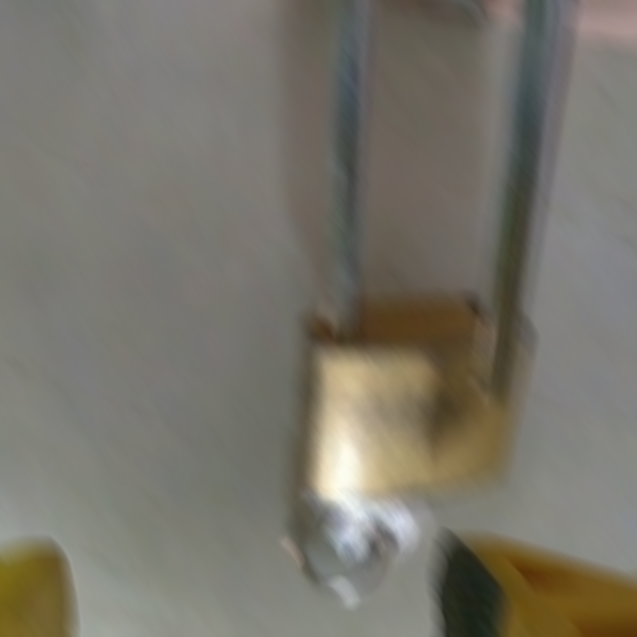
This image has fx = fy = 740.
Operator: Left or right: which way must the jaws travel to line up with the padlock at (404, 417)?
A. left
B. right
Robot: B. right
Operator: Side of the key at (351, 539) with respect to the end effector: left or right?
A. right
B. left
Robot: A. right
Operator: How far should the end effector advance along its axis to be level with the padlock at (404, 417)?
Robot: 1.2 centimetres
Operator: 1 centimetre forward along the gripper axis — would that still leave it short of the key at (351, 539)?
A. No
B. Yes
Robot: B. Yes
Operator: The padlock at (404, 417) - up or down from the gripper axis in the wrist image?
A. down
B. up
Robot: B. up
